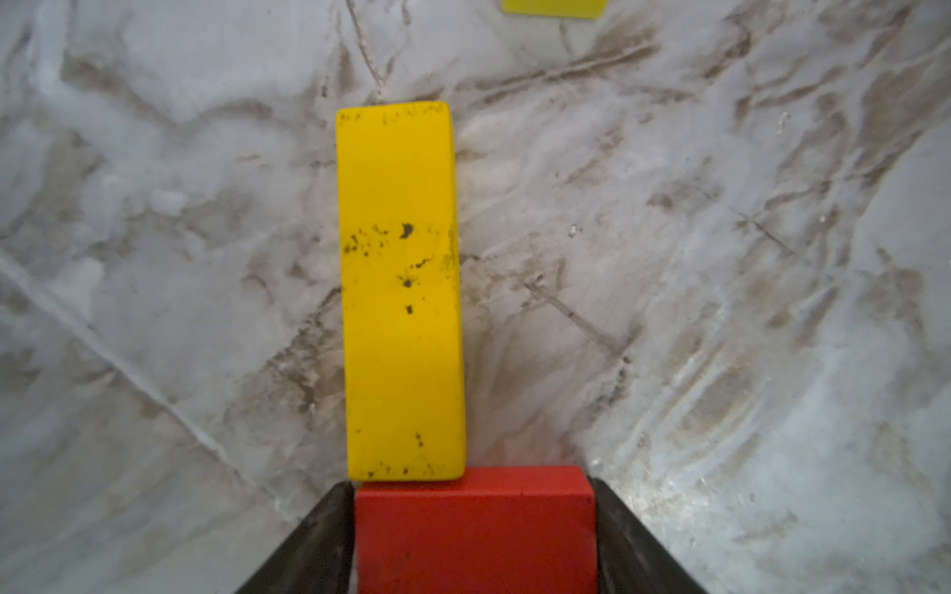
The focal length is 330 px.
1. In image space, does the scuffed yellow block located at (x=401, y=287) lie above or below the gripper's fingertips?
In the frame, the scuffed yellow block located at (x=401, y=287) is above the gripper's fingertips.
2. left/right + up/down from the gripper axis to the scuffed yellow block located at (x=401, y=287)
Shift 0.7in to the left and 2.2in up.
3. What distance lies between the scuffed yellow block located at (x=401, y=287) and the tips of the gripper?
roughly 2.3in
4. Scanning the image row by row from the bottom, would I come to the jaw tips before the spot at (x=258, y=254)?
Yes.
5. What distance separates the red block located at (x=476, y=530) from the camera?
Close to 3.1in.
